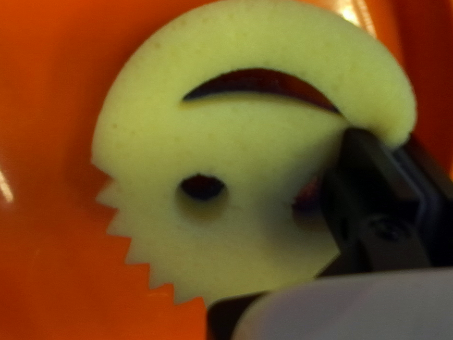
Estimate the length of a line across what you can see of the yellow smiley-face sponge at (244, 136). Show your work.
Physical span ≈ 10.3 cm
Edge pixels: (152, 287), (323, 8)
Apparent span = √((323 − 152)² + (287 − 8)²) = 327 px
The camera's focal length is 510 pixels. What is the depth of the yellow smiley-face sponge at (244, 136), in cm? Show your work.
Depth = focal length × physical span ÷ apparent span = 510 × 10.3 ÷ 327 = 16.1 cm
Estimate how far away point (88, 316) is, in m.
0.22
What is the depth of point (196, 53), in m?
0.14
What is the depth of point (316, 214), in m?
0.16
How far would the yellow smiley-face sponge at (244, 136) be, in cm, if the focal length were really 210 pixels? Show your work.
Depth = focal length × physical span ÷ apparent span = 210 × 10.3 ÷ 327 = 6.6 cm
